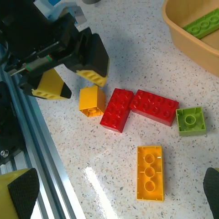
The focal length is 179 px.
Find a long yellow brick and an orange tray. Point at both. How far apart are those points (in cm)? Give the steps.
Long yellow brick: at (149, 173), depth ≈ 21.7 cm
Orange tray: at (209, 64), depth ≈ 23.8 cm
Offset across the image ≈ 16.2 cm
Depth offset = 23.8 - 21.7 = 2.1 cm
Straight-line distance = √(offset across the image² + depth offset²) = √(16.2² + 2.1²) = 16.3 cm
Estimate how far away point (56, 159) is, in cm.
29.6
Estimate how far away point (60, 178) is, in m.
0.282
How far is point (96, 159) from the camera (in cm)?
26.8
